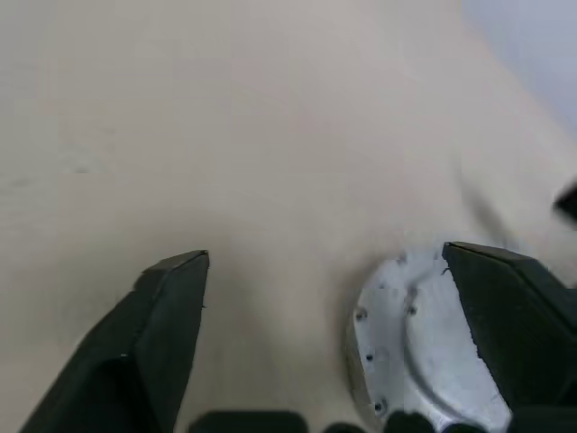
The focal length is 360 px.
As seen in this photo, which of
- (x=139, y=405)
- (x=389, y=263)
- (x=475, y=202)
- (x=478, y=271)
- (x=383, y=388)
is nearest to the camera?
(x=139, y=405)

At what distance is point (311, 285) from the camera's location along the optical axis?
163mm

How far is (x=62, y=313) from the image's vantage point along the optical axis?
4.41 inches

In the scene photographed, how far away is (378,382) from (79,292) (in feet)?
0.38

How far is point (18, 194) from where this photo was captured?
12.2cm

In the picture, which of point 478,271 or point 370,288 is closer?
point 478,271

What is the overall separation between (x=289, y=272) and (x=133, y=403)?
103 millimetres

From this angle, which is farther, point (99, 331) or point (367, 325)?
point (367, 325)

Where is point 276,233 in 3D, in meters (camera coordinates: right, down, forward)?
(-0.006, 0.007, 0.168)

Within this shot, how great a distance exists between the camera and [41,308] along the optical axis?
0.11 m

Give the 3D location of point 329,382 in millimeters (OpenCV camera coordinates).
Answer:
(16, 67, 144)

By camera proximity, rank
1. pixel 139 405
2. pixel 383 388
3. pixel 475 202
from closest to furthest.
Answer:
pixel 139 405 < pixel 383 388 < pixel 475 202

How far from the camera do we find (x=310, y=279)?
164 millimetres

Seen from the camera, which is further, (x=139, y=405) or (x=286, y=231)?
(x=286, y=231)

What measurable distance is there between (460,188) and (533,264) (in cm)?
21.9

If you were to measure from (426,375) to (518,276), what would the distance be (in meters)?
0.09

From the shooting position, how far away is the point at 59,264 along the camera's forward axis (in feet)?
0.39

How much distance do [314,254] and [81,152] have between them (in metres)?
0.11

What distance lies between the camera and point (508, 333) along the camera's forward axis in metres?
0.07

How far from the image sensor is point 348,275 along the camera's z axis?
177mm

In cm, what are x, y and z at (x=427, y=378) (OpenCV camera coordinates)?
(5.5, 6.4, 14.1)

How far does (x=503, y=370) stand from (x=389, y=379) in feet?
0.24

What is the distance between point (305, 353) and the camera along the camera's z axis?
0.14 m
